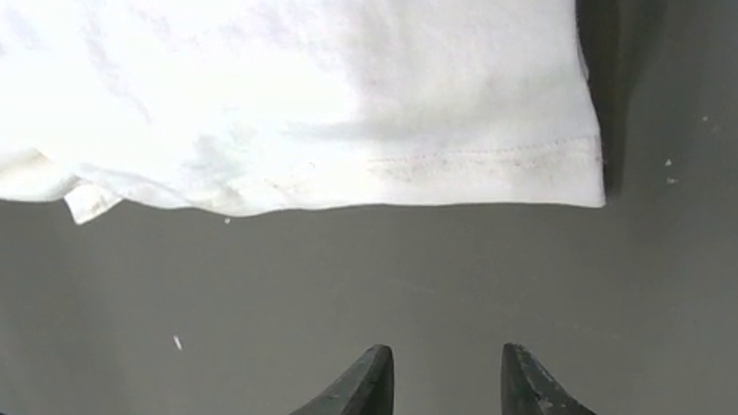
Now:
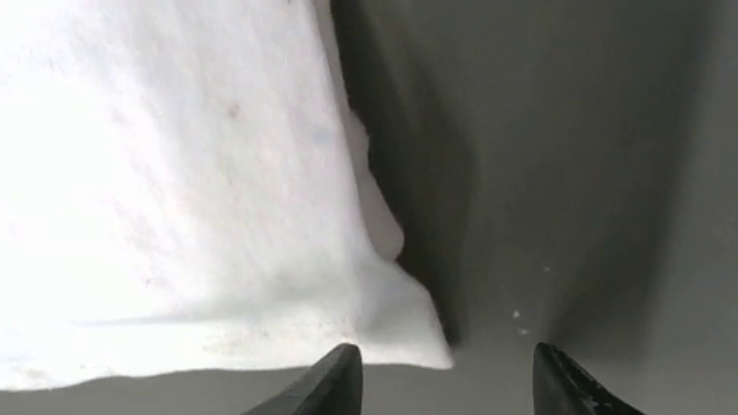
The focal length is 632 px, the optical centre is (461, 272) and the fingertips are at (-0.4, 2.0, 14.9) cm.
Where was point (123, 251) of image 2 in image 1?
[359, 54]
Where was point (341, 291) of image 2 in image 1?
[530, 113]
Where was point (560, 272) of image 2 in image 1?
[715, 122]
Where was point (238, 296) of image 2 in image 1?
[445, 101]
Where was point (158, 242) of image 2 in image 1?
[392, 48]
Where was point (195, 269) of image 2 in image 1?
[417, 72]
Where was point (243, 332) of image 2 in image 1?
[427, 156]
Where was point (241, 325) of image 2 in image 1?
[428, 148]
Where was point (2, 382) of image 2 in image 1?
[203, 195]
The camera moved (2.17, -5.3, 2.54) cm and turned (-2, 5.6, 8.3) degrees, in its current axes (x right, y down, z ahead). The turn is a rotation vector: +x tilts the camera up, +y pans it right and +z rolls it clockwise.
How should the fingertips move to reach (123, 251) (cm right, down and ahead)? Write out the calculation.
Same point in image 1: (359, 54)
Lens distortion: small
Without the rotation = (359, 54) rotated by (2, -5.6, -8.3) degrees = (259, 46)
Shift in y = 46 - 251 = -205 px
Pixels from centre = 46 - 272 = -226 px
Depth = (focal length * move down - pixels from centre * move ahead) / shift = (632 * (-5.3) - (-226) * 2.54) / (-205) = (-3349.6 - (-574.04)) / (-205) = -2775.56 / (-205) = 13.5 cm
Right of the camera = (x - centre x) * depth / focal length = (123 - 461) * 13.5 / 632 = -7.2 cm
Down from the camera = (y - centre y) * depth / focal length = (251 - 272) * 13.5 / 632 = -0.4 cm
Offset = (right, down, depth) - fingertips = (-7.2, -0.4, 13.5) - (-0.4, 2.0, 14.9) = (-6.8, -2.4, -1.4) cm
Would the fingertips close on that exact spot? no
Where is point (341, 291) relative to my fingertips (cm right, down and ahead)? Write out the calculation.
Same point in image 1: (530, 113)
Lens distortion: small
Without the rotation = (530, 113) rotated by (2, -5.6, -8.3) degrees = (443, 86)
Shift in y = 86 - 291 = -205 px
Pixels from centre = 86 - 272 = -186 px
Depth = (focal length * move down - pixels from centre * move ahead) / shift = (632 * (-5.3) - (-186) * 2.54) / (-205) = (-3349.6 - (-472.44)) / (-205) = -2877.16 / (-205) = 14.0 cm
Right of the camera = (x - centre x) * depth / focal length = (341 - 461) * 14.0 / 632 = -2.7 cm
Down from the camera = (y - centre y) * depth / focal length = (291 - 272) * 14.0 / 632 = 0.4 cm
Offset = (right, down, depth) - fingertips = (-2.7, 0.4, 14.0) - (-0.4, 2.0, 14.9) = (-2.3, -1.6, -0.9) cm
Would the fingertips close on that exact spot? maybe
